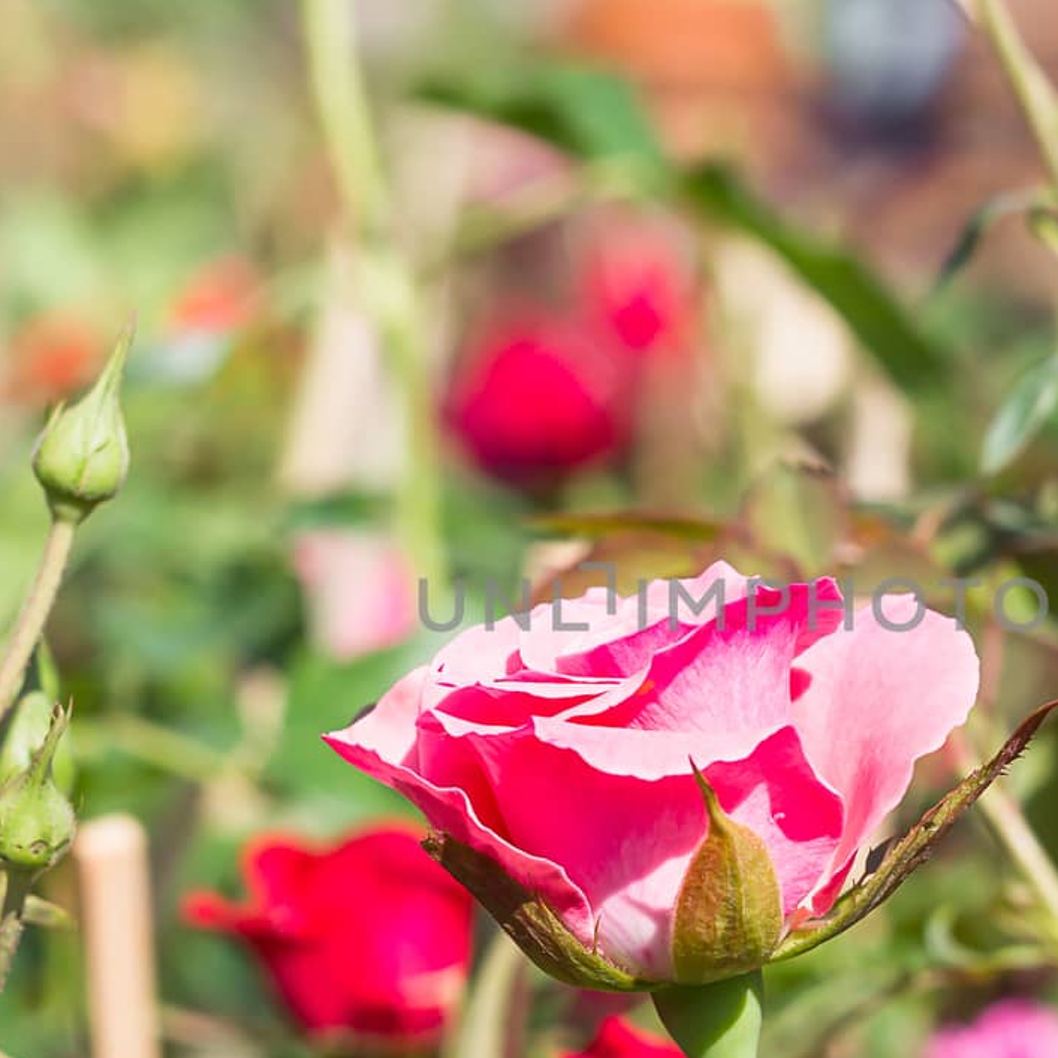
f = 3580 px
The range from the camera to the spot at pixel 204,868 is 74 centimeters.
The range from the camera to the pink rose bloom at 641,732 is 43 centimeters.
The range from the camera to the wooden stake at 127,1043 is 60 centimeters.
The range from the camera to the spot at pixel 214,817 is 74 centimeters.
